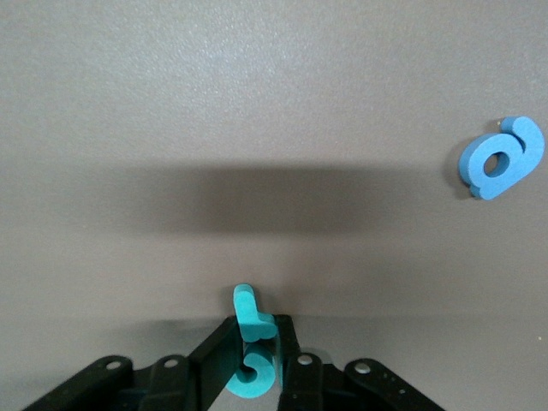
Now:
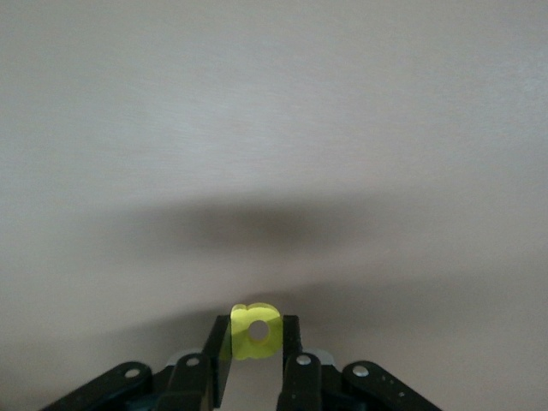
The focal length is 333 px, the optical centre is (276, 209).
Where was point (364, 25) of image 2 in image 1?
out of view
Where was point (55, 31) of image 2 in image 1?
out of view
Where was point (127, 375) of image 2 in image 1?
on the gripper
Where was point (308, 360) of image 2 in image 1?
on the gripper
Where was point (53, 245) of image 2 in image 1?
out of view
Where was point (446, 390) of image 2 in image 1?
[139, 221]
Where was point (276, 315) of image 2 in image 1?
moved
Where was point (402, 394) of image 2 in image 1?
on the gripper
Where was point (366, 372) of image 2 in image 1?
on the gripper
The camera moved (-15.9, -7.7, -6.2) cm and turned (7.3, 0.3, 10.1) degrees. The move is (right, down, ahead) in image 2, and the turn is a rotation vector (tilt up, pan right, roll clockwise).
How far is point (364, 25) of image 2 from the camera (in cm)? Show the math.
In image 1: out of view, so can't triangulate
Depth by eye ~ 17.4 cm
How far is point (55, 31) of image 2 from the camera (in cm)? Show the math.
In image 1: out of view, so can't triangulate
Depth by eye ~ 16.2 cm
